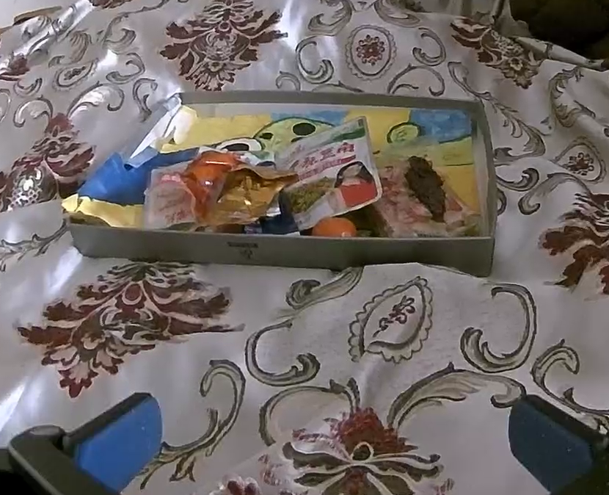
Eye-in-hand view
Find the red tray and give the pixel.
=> Not in view.
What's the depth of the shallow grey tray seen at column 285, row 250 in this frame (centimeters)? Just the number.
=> 40.0
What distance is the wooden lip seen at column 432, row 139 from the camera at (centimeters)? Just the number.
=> Not in this picture.
